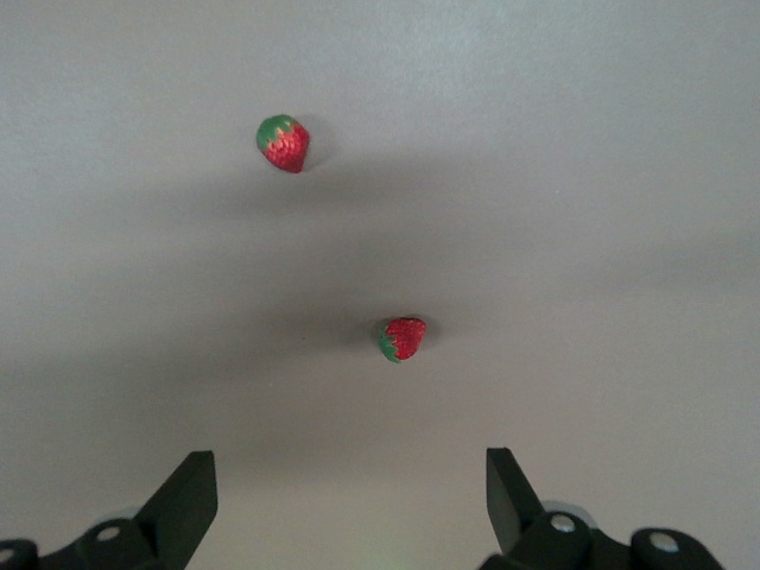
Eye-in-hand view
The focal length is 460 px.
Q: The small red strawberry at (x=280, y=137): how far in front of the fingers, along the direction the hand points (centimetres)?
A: 13.6
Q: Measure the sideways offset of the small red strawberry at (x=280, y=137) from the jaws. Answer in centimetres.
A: left by 5.1
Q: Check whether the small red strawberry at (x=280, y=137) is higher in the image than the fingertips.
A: yes
